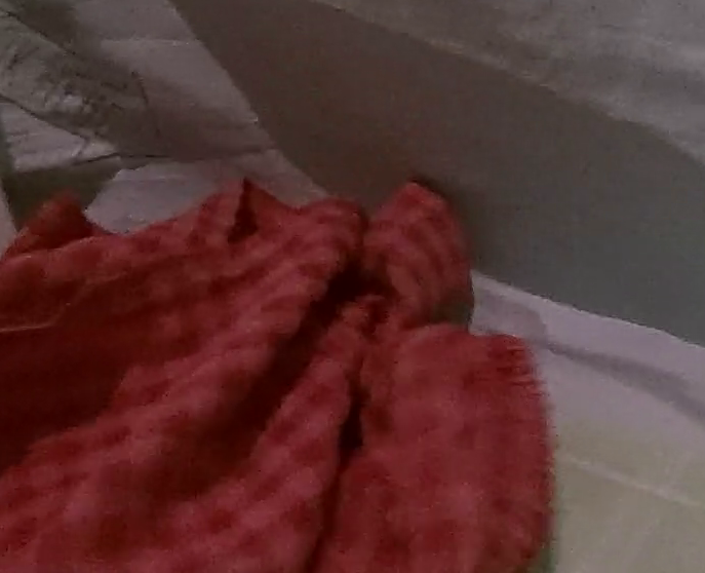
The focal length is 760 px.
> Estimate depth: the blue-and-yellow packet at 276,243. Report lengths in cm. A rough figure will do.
I can't find the blue-and-yellow packet in this picture.
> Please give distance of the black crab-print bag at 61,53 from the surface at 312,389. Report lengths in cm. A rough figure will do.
There isn't a black crab-print bag in this view.
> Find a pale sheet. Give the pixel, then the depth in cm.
682,50, 20 cm
